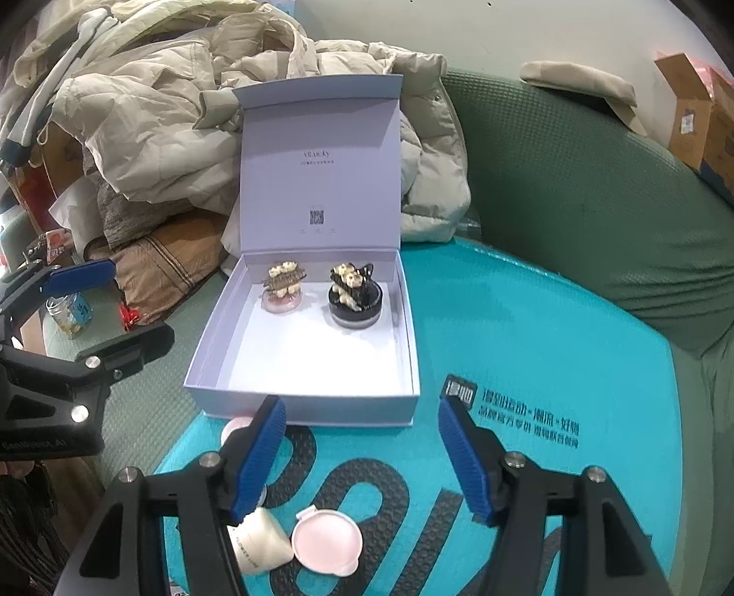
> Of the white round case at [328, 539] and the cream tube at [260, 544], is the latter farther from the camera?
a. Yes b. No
b
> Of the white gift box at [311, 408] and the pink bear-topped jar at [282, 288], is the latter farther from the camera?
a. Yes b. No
a
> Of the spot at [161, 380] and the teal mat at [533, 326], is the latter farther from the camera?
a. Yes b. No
a
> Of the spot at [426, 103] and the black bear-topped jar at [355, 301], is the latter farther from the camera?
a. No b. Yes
a
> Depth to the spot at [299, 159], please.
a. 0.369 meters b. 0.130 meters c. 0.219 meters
a
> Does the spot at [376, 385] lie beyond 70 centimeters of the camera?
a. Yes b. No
b
